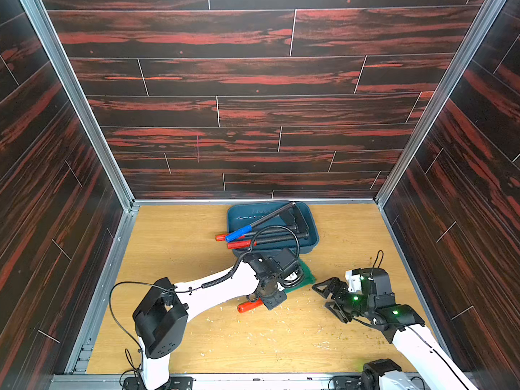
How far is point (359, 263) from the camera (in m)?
1.02
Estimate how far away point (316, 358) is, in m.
0.81
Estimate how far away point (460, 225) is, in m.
0.80
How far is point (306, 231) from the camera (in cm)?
106.7
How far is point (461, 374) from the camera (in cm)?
46.0
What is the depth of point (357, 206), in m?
1.22
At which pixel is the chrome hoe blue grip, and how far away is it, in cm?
(240, 232), 97.8 cm
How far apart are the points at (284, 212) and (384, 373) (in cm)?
64.2
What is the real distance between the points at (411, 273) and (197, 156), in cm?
97.1
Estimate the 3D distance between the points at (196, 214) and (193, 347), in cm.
57.1
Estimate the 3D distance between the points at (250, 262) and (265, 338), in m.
0.38
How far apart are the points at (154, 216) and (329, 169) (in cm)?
80.3
